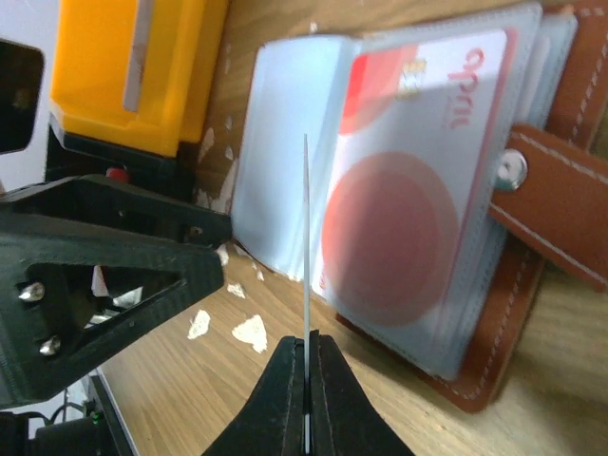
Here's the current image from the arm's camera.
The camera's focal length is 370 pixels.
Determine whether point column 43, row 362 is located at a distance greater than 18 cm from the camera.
no

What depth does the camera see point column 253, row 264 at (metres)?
0.194 m

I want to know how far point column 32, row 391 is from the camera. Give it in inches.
5.0 in

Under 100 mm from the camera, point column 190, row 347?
no

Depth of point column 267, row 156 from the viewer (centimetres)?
16.9 cm

